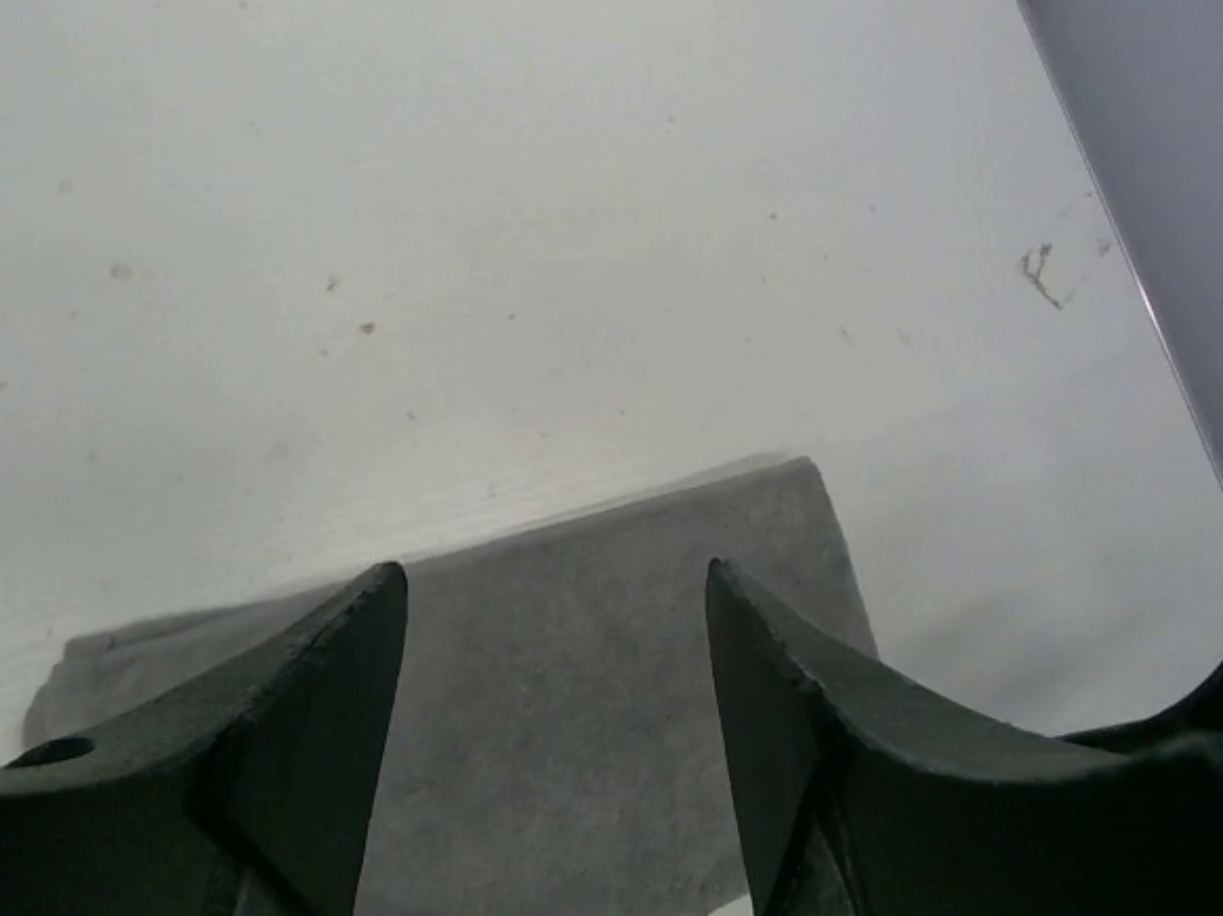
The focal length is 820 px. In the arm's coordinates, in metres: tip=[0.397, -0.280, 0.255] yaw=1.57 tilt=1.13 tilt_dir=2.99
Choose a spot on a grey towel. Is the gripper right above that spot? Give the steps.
Grey towel: at (555, 795)
Going straight down, the gripper lands at: (411, 623)
Offset right in the image ≈ 0.064 m
Offset up in the image ≈ -0.072 m
Image right, in the arm's axes = (cos(yaw), sin(yaw)) = (cos(1.57), sin(1.57)) = (0.001, 1.000)
Image up, in the arm's axes = (-sin(yaw), cos(yaw)) = (-1.000, 0.001)
Move = offset right × image right + offset up × image up = 0.064 × (0.001, 1.000) + (-0.072) × (-1.000, 0.001) = (0.072, 0.064) m
Goal = tip + move = (0.397, -0.280) + (0.072, 0.064) = (0.469, -0.216) m
Distance to move = √(0.072² + 0.064²) = 0.096 m
Lined up (within 0.02 m)? 0.096 ≥ 0.02, so no
